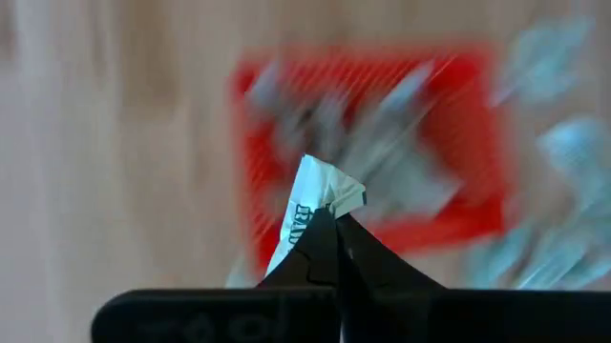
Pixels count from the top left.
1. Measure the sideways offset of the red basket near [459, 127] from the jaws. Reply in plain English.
9.1 cm right or so.
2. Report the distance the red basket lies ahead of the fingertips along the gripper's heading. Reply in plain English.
10.8 cm forward.
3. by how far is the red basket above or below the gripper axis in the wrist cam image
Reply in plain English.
Jog 1.5 cm up.
